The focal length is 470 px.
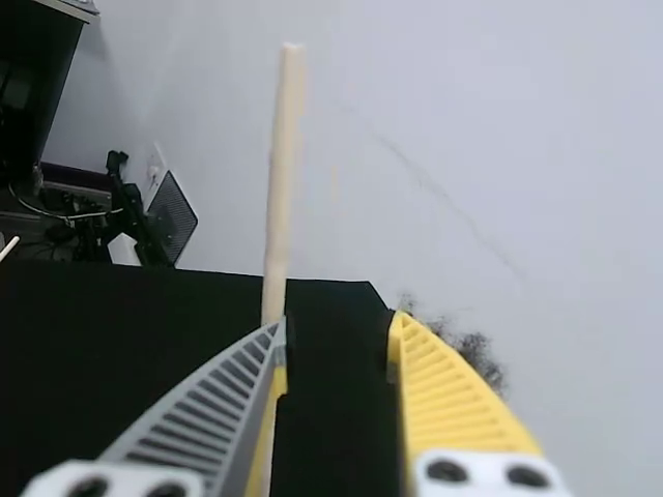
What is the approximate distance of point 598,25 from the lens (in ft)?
2.189

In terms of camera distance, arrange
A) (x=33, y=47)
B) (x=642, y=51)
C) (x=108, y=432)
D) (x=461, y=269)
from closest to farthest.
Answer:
1. (x=108, y=432)
2. (x=642, y=51)
3. (x=461, y=269)
4. (x=33, y=47)

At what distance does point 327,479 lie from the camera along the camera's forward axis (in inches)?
20.30

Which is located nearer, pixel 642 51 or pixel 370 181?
pixel 642 51

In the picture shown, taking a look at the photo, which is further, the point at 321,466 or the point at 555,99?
the point at 555,99

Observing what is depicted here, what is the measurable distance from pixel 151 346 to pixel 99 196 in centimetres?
152.3

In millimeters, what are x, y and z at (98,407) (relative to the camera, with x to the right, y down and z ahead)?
(-212, 158, 454)

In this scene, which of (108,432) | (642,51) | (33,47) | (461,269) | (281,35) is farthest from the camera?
(33,47)

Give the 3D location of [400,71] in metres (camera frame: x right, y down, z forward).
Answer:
(0.158, -0.335, 0.925)

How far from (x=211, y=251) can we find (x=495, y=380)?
872mm

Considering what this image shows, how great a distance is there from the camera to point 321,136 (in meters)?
1.072

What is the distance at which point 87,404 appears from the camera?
1.478 feet

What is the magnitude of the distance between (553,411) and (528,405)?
3.6 centimetres

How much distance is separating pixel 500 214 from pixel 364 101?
39.0cm

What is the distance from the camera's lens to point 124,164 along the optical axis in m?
1.870

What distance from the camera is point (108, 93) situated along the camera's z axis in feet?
5.515

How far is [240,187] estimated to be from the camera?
1273 mm

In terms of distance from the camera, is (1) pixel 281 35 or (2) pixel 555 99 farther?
(1) pixel 281 35

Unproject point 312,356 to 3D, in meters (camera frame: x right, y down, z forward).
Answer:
(-0.011, 0.161, 0.663)

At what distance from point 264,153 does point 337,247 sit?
0.355 metres

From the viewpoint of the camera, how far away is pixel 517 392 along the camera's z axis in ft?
2.395

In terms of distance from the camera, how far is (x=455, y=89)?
837 millimetres

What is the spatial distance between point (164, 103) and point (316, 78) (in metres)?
0.751
